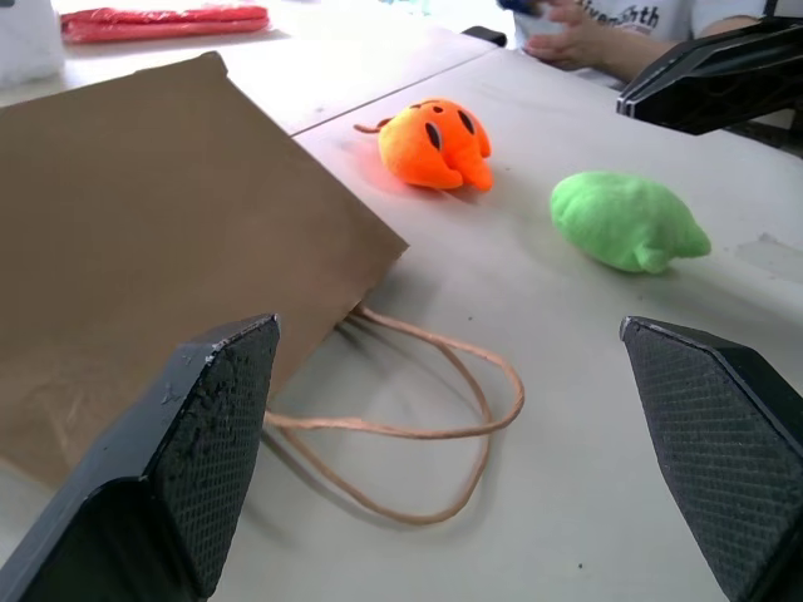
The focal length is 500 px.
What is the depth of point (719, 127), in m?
0.18
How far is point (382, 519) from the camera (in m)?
0.18
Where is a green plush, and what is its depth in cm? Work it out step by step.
Location: (624, 222)
Edge pixels: (549, 199), (711, 248)
Apparent size = √((711 − 549)² + (248 − 199)²) = 169 px
Actual size ≈ 11.1 cm
Distance from the camera = focal length × actual size / apparent size = 500 × 11.1 / 169 = 32.8 cm
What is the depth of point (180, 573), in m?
0.06
